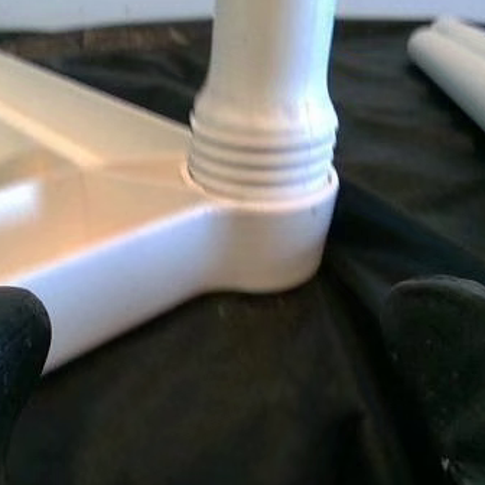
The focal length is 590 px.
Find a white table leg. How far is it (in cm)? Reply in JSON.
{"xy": [273, 13], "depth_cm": 16.9}
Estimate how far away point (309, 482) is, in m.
0.144
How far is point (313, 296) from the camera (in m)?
0.213
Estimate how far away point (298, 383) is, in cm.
17.5
